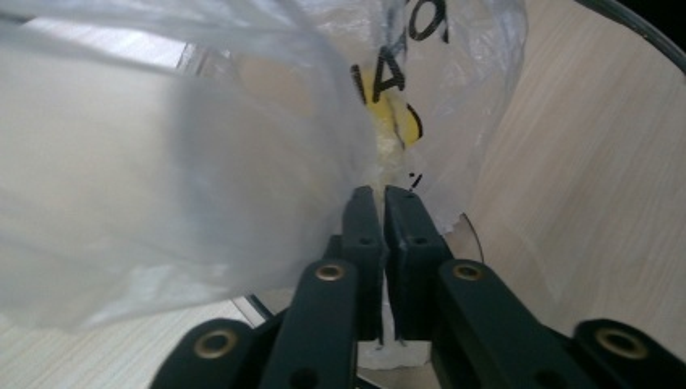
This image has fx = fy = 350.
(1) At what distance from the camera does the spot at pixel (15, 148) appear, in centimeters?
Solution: ~26.0 cm
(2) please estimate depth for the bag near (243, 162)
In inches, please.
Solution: ~10.3 in
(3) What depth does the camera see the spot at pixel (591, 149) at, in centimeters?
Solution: ~30.2 cm
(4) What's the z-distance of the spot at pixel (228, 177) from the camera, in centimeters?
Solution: ~25.8 cm
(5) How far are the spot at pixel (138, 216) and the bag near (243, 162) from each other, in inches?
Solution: ~3.2 in
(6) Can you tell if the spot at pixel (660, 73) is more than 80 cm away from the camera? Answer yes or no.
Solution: no
